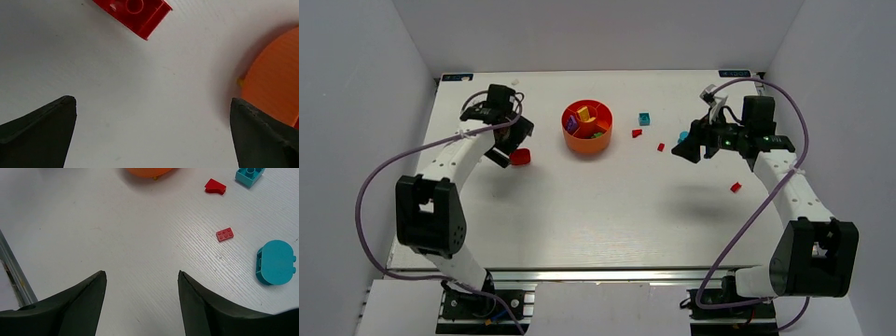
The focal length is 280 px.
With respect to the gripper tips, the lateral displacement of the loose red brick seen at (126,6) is 2.0 cm to the left.
